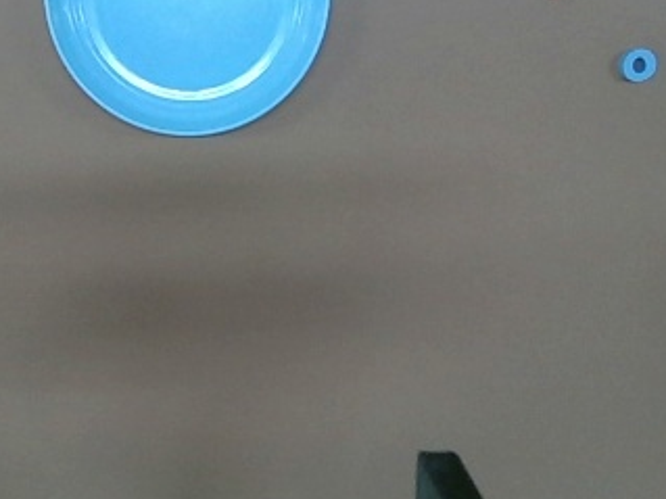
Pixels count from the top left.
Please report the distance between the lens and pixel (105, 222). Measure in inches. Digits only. 23.7
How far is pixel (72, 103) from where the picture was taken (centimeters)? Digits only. 57.2
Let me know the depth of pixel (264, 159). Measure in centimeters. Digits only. 60.6
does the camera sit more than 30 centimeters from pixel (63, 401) yep
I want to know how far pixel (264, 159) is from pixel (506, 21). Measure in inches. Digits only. 8.1
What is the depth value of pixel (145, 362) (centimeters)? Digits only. 64.3
